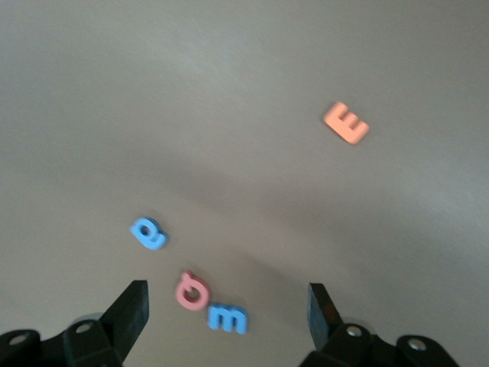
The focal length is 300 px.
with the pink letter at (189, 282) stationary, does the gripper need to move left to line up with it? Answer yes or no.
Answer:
yes
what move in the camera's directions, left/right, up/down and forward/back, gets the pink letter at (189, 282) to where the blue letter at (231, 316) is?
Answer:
0.042 m to the right, 0.033 m down and 0.002 m back
